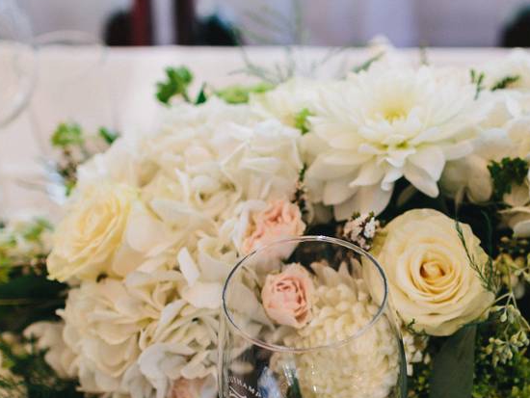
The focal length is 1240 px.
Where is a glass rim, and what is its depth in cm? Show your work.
Pixel: (302, 241)
Endpoints: (223, 310), (386, 278)
Span in the image = √((386 − 223)² + (310 − 278)²) = 166 px
Real span ≈ 7.0 cm
Depth = focal length × real span / span in the image = 1240 × 7.0 / 166 = 52.3 cm
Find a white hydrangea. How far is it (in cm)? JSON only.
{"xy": [170, 256], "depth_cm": 60.9}
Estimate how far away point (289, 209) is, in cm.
60.7
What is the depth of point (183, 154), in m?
0.65
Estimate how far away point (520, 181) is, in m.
0.60
